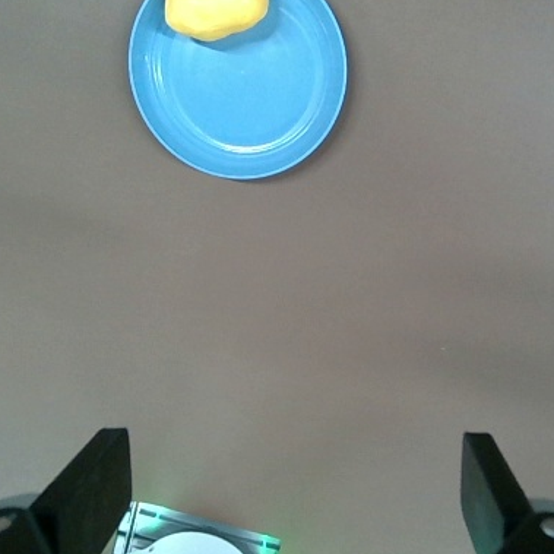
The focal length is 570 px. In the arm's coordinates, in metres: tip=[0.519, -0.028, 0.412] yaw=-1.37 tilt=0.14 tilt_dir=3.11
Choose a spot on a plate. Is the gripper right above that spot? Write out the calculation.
Plate: at (244, 104)
Spot straight below the gripper: (336, 193)
Offset right in the image ~ -0.085 m
Offset up in the image ~ 0.088 m
Image right, in the arm's axes = (cos(yaw), sin(yaw)) = (cos(-1.37), sin(-1.37)) = (0.199, -0.980)
Image up, in the arm's axes = (-sin(yaw), cos(yaw)) = (0.980, 0.199)
Move = offset right * image right + offset up * image up = -0.085 * (0.199, -0.980) + 0.088 * (0.980, 0.199) = (0.069, 0.101) m
Goal = tip + move = (0.519, -0.028) + (0.069, 0.101) = (0.588, 0.073) m
Length of the move = sqrt(0.069**2 + 0.101**2) = 0.122 m
Lined up (within 0.02 m)? 0.122 >= 0.02, so no
